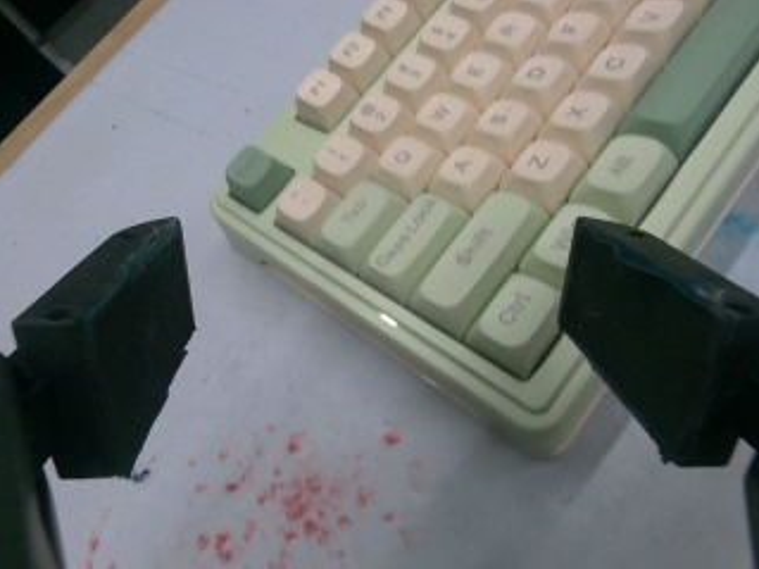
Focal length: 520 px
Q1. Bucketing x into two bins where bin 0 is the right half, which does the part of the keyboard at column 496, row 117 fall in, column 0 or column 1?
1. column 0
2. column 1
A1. 1

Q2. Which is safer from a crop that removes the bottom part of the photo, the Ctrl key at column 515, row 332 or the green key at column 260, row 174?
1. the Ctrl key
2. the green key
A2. 2

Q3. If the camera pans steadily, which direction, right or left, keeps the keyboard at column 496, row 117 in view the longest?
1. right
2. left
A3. 1

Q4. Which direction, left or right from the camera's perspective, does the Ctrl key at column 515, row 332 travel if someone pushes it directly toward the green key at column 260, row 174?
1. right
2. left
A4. 2

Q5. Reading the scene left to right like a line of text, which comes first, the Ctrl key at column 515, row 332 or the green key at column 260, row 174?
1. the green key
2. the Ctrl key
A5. 1

